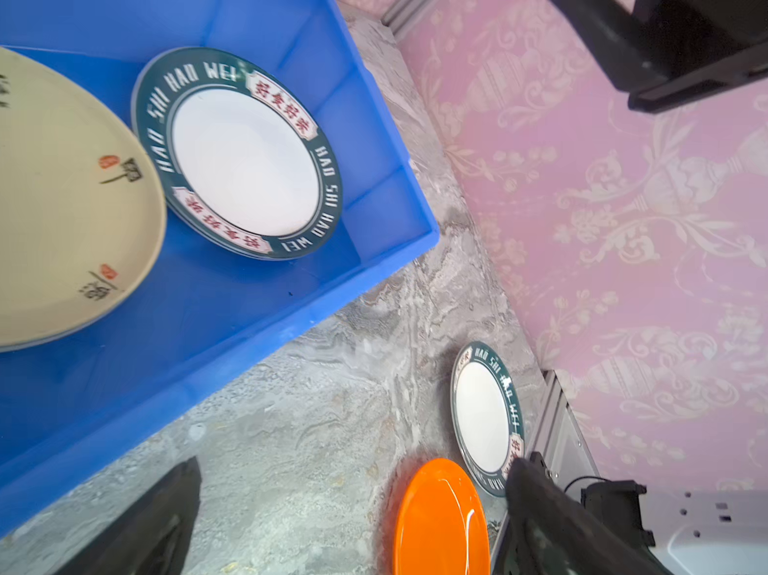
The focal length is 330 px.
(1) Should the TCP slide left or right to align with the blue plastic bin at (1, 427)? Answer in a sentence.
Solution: For alignment with the blue plastic bin at (1, 427), the direction of travel is left.
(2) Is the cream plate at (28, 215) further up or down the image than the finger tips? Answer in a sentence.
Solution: In the image, the cream plate at (28, 215) appears further up.
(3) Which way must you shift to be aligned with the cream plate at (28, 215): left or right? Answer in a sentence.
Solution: For alignment with the cream plate at (28, 215), the direction of travel is left.
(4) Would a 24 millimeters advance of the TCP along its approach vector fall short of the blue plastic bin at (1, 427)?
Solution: Yes.
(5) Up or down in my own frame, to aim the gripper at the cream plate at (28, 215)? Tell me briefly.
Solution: Shift up.
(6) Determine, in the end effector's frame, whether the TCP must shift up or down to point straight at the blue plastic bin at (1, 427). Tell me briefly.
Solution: The gripper should go down.
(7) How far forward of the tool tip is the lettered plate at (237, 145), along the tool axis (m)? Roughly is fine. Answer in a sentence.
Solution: The forward distance from the fingertips along the gripper's axis to the lettered plate at (237, 145) is 0.25 meters.
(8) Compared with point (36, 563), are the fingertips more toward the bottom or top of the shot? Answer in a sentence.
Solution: The fingertips are nearer the top of the shot than point (36, 563).
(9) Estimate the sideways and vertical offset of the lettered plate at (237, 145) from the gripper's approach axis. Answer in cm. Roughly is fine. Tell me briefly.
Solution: Move 10 centimeters left and 6 centimeters up.
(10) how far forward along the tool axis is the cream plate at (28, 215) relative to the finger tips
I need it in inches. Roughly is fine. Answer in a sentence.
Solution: To be level with the cream plate at (28, 215), the gripper must still advance 5 inches.
